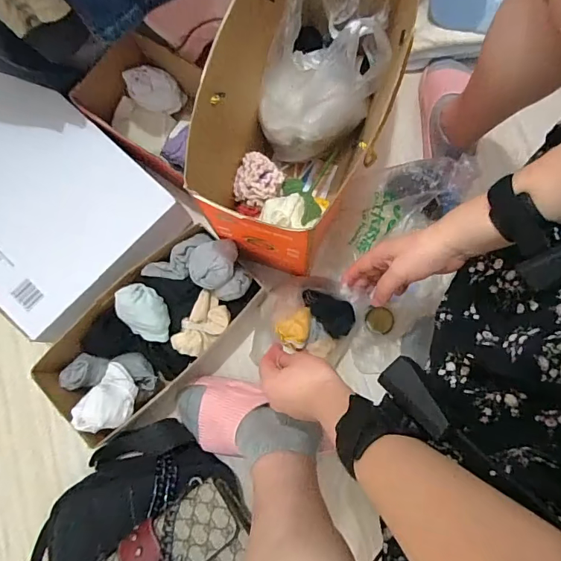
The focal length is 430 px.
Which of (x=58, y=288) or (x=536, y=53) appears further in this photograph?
(x=58, y=288)

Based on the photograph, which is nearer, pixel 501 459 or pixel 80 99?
pixel 501 459

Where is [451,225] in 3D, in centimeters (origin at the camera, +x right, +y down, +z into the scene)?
(15.6, -5.0, 37.8)

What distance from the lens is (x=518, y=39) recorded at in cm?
39.9

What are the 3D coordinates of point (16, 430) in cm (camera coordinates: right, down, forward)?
(-37.5, 21.2, 65.3)

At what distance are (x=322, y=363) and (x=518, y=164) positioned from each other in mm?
531

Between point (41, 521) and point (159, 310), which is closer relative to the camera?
point (159, 310)

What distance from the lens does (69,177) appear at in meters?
0.641

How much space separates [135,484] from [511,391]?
1.535 ft

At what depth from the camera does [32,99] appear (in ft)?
2.365

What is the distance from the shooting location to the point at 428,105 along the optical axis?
0.688 metres

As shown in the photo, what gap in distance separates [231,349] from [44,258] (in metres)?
0.289

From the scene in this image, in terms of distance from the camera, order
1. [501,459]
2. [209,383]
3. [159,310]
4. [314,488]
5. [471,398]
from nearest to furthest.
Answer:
[501,459] → [471,398] → [314,488] → [159,310] → [209,383]

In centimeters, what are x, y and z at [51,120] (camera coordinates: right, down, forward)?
(-38.9, -27.6, 74.1)

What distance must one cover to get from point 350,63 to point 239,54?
22.6 cm

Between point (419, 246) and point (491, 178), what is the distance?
1.373ft

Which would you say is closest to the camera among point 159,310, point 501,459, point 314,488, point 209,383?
point 501,459

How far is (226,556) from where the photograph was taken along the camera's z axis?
20.69 inches

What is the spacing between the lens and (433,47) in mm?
660

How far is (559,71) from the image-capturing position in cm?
41.2

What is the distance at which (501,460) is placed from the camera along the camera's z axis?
32.8cm

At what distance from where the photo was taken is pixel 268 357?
477mm

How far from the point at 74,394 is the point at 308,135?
471 millimetres
